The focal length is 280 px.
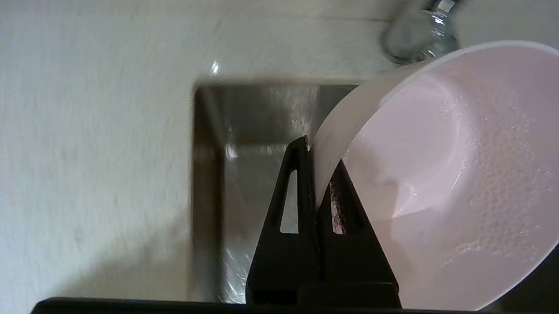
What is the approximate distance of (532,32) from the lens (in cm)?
39.2

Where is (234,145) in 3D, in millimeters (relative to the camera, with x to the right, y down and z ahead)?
(-83, -28, 506)

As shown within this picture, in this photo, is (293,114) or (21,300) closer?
(21,300)

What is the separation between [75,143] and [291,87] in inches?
9.42

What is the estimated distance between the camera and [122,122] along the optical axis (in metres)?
0.295

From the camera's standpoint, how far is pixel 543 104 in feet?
0.407

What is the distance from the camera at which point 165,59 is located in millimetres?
313

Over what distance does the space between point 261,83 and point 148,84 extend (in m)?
0.123

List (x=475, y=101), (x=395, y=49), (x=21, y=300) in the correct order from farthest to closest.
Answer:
1. (x=395, y=49)
2. (x=21, y=300)
3. (x=475, y=101)

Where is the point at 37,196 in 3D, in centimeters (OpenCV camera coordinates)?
(-23.7, 3.5, 27.2)

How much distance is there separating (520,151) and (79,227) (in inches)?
13.64

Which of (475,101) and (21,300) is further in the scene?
(21,300)

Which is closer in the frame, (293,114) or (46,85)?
(46,85)

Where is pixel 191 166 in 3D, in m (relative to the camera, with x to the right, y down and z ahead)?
(-0.091, 0.006, 0.289)

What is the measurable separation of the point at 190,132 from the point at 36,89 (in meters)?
0.166

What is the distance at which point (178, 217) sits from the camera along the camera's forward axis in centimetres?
27.7

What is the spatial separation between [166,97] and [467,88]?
0.901 ft

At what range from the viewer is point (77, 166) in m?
0.282

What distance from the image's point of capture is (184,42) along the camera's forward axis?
0.318 meters

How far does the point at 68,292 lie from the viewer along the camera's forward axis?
0.259 meters

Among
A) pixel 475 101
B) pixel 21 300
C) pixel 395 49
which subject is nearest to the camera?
pixel 475 101

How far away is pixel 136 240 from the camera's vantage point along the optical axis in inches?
10.72

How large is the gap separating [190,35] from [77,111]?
145mm
